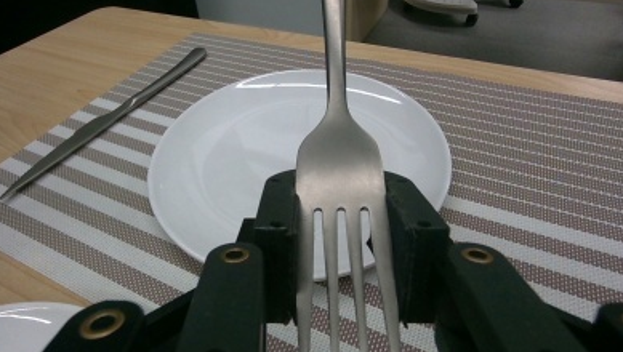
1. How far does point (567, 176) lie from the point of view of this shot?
Estimated at 0.233 m.
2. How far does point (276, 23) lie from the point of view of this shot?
Estimated at 1.568 m.
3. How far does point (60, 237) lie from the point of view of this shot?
Estimated at 0.217 m.
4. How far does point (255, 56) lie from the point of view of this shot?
Estimated at 0.368 m.
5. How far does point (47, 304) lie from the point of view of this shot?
Estimated at 0.161 m.
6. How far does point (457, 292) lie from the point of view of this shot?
Estimated at 0.064 m.
